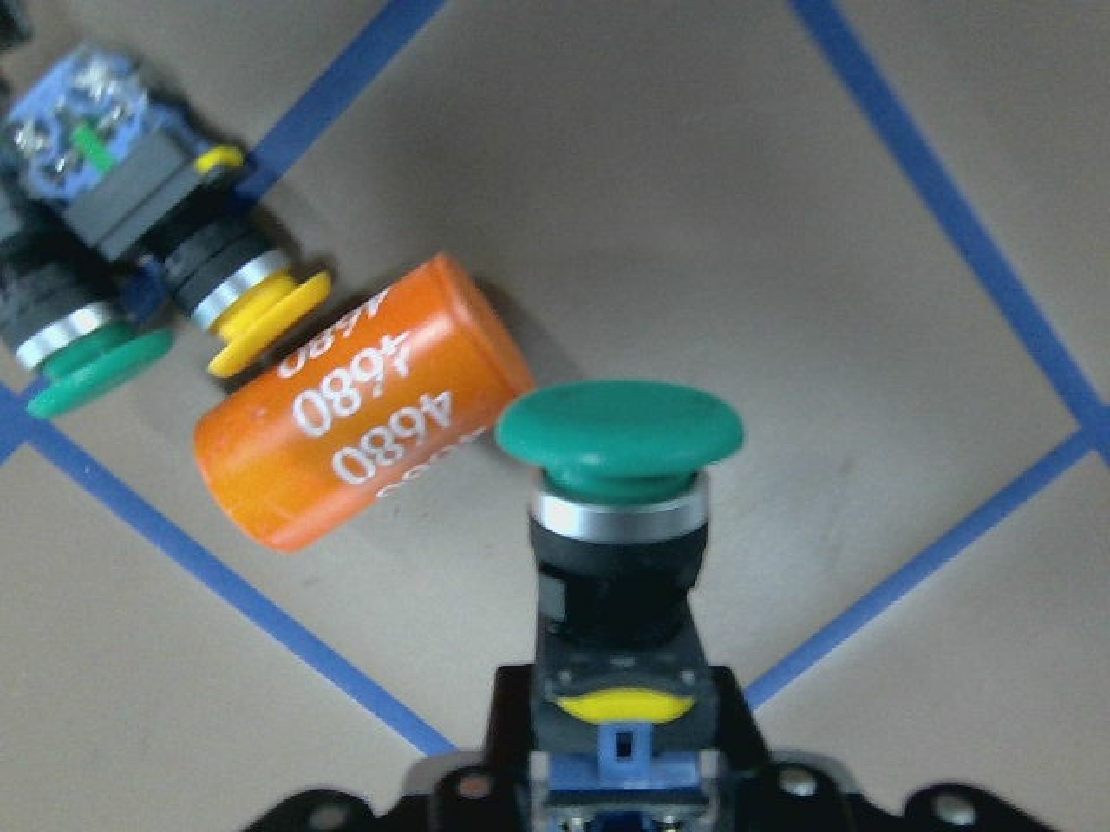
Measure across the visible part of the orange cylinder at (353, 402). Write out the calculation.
True size ≈ 4.3 cm
Edge pixels: (311, 340), (405, 480)
Size in the image = sqrt((405 - 311)^2 + (480 - 340)^2) = 169 px
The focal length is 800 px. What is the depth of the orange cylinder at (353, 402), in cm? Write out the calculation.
Depth = focal length * true size / size in the image = 800 * 4.3 / 169 = 20.4 cm
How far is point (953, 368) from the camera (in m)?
0.25
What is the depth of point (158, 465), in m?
0.24
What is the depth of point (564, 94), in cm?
21.7
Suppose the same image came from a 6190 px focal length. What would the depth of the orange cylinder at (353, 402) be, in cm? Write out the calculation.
Depth = focal length * true size / size in the image = 6190 * 4.3 / 169 = 157.5 cm
